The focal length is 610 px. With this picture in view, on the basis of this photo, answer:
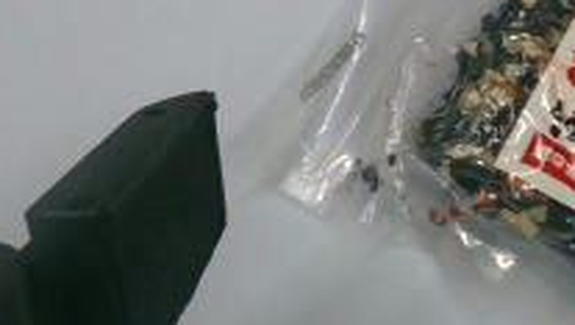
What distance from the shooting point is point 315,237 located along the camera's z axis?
182mm

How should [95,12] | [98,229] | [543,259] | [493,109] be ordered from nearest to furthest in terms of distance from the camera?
1. [98,229]
2. [543,259]
3. [493,109]
4. [95,12]

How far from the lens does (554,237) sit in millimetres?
167

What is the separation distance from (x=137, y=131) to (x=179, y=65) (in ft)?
0.397

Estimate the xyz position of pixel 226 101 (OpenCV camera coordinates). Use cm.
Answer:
(-1.9, -2.0, 20.4)

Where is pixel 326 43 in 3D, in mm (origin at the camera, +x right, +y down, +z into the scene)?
(14, -43, 216)

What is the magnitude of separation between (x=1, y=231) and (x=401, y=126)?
11.6cm

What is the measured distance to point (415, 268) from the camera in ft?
0.585

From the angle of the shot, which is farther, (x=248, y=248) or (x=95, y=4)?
(x=95, y=4)

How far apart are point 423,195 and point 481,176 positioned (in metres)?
0.019

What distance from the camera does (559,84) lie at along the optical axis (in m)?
0.196

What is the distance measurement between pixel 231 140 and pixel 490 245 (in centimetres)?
8.7

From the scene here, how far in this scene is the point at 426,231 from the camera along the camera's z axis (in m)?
0.180

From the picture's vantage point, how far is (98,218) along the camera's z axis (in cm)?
7.4

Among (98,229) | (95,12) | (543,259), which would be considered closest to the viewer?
(98,229)

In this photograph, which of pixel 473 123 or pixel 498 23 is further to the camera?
pixel 498 23

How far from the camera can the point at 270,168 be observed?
0.631 ft

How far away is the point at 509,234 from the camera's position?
0.557 ft

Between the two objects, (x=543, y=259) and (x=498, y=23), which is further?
(x=498, y=23)

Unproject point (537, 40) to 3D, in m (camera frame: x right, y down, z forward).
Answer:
(0.090, -0.044, 0.205)

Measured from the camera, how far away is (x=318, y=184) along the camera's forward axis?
0.620 feet

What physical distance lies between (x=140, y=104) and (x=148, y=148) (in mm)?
118

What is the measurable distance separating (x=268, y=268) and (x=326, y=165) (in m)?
0.037
